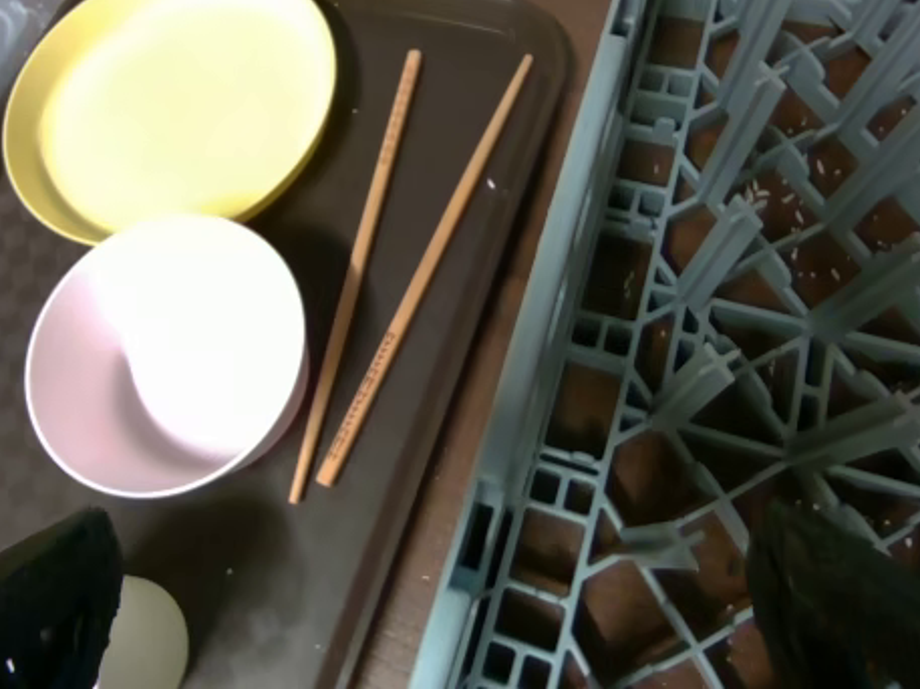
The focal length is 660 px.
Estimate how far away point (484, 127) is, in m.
0.334
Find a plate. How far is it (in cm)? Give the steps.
Position in the image: (174, 91)
Edges: (5, 123), (335, 70)
Apparent size = √((335 - 5)² + (123 - 70)²) = 334 px
Physical size ≈ 18.5 cm
Depth = focal length × physical size / apparent size = 660 × 18.5 / 334 = 36.6 cm
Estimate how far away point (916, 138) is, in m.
0.219
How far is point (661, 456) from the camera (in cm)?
26.4
